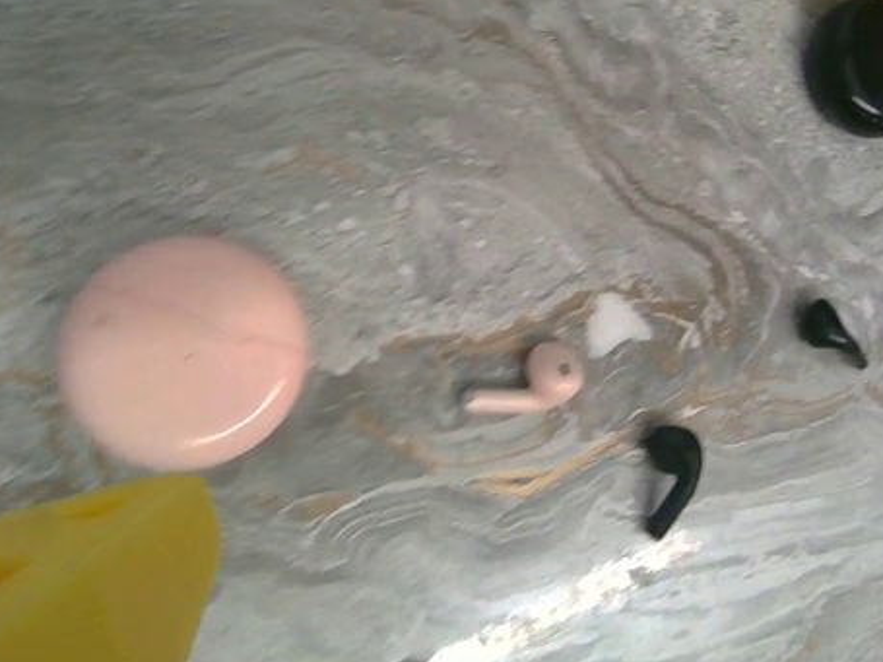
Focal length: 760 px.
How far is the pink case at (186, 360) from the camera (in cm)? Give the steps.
Real size ~ 4.8 cm
Opposite edges: (132, 251), (234, 456)
Size in the image = sqrt((234 - 132)**2 + (456 - 251)**2) = 229 px
Distance from the camera = focal length * real size / size in the image = 760 * 4.8 / 229 = 15.9 cm
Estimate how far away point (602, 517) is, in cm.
21.8
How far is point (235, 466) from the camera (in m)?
0.18
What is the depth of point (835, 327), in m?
0.25
